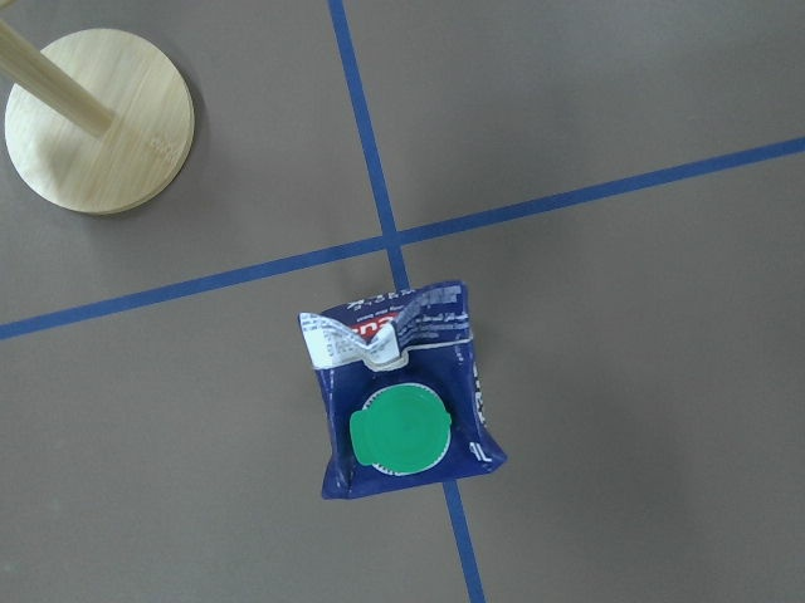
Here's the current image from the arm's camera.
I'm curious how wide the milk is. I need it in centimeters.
Looks like 5.5 cm.
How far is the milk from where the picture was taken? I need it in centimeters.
About 20.5 cm.
